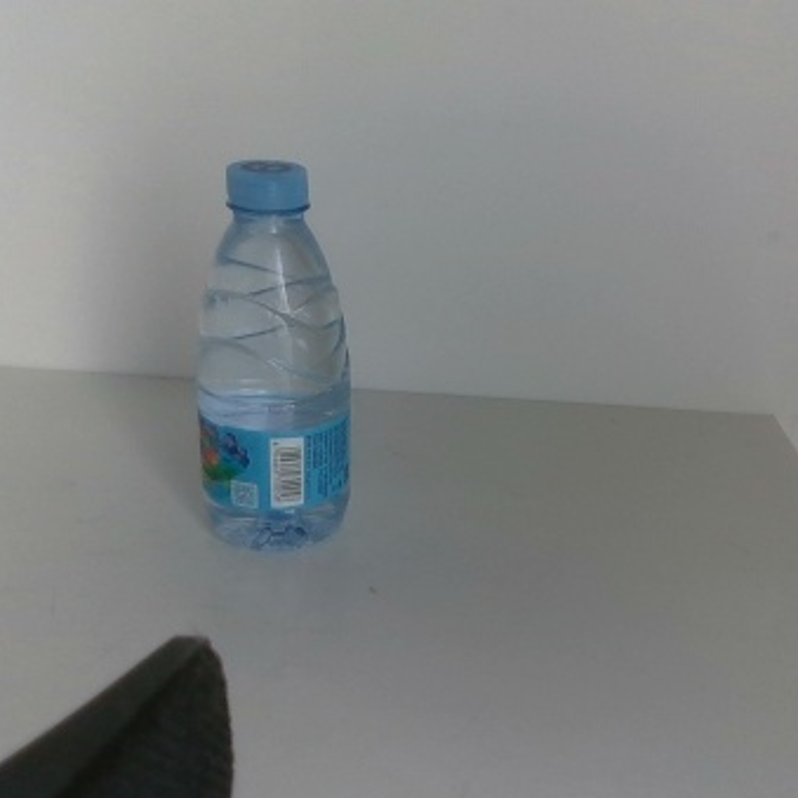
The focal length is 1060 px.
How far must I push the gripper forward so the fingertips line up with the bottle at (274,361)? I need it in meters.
0.340 meters
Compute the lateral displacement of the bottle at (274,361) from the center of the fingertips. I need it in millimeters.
left 106 millimeters
